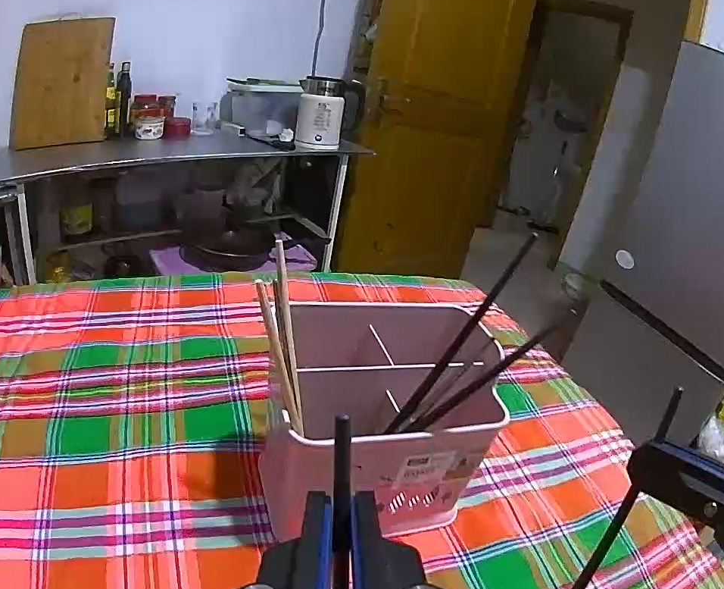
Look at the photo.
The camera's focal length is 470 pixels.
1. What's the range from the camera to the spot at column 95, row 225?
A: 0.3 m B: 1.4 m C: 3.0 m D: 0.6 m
B: 1.4 m
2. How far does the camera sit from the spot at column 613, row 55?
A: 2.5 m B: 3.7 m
A: 2.5 m
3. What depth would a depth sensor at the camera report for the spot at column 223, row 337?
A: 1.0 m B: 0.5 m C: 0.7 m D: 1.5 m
B: 0.5 m
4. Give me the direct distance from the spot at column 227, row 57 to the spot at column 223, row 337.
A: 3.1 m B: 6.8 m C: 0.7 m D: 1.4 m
D: 1.4 m
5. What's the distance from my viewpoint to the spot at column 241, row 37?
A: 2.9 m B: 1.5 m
B: 1.5 m
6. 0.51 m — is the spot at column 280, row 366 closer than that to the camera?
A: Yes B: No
A: Yes
